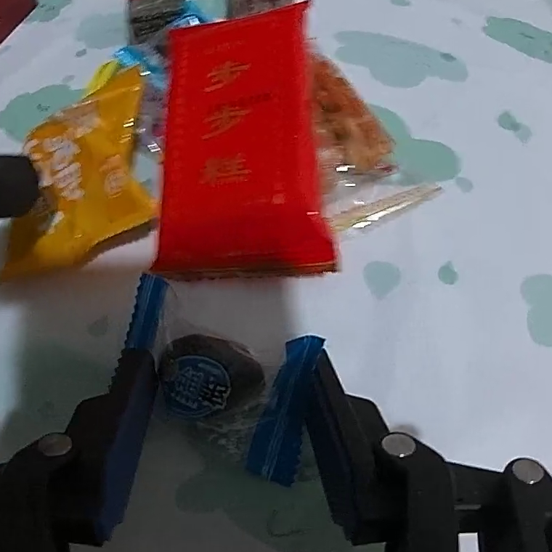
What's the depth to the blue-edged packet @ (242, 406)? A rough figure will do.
11 cm
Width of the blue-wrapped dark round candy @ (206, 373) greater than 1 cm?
yep
